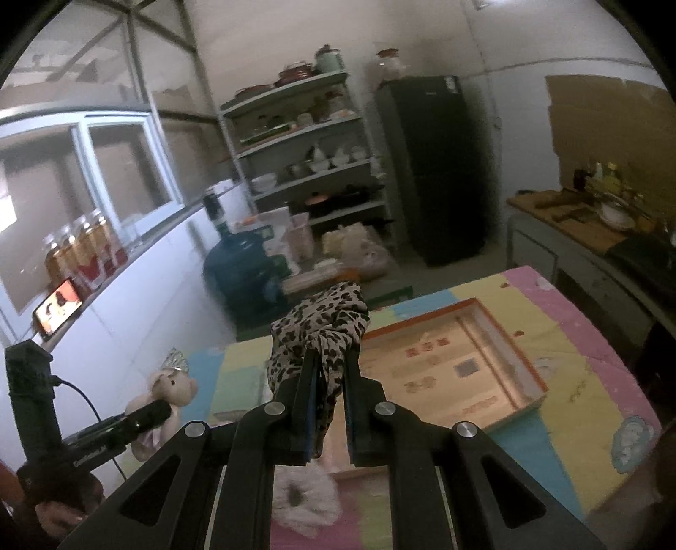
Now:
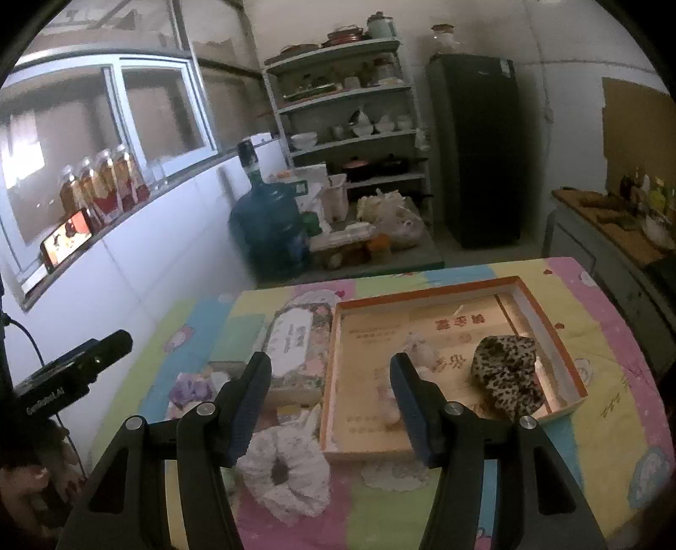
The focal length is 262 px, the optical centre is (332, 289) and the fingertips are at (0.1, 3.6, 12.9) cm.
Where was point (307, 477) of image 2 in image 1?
[318, 495]
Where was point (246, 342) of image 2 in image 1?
[244, 395]
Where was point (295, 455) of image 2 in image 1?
[305, 479]
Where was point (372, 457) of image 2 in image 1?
[369, 471]
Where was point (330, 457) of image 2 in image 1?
[334, 477]
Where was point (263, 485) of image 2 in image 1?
[281, 509]
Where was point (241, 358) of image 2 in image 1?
[243, 407]
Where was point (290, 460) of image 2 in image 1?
[302, 484]
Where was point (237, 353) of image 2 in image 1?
[238, 405]
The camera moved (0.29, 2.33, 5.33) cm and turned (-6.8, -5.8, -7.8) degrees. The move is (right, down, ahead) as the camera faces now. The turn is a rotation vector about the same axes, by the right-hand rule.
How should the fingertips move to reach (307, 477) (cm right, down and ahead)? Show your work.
Same point in image 1: (318, 495)
Lens distortion: too large to triangulate
Depth ~ 18.0 cm
Right of the camera ~ -2.1 cm
Down from the camera ~ 15.9 cm
From the fingertips = (right, down, depth) - fingertips = (-2.1, 15.9, 18.0) - (0.1, 3.6, 12.9) = (-2.2, 12.3, 5.1) cm
Is that point where the fingertips would close? no
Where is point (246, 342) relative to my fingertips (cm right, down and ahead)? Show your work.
Same point in image 1: (244, 395)
Lens distortion: too large to triangulate
Depth ~ 31.6 cm
Right of the camera ~ -11.0 cm
Down from the camera ~ 6.7 cm
From the fingertips = (right, down, depth) - fingertips = (-11.0, 6.7, 31.6) - (0.1, 3.6, 12.9) = (-11.1, 3.1, 18.7) cm
Is that point where the fingertips would close? no
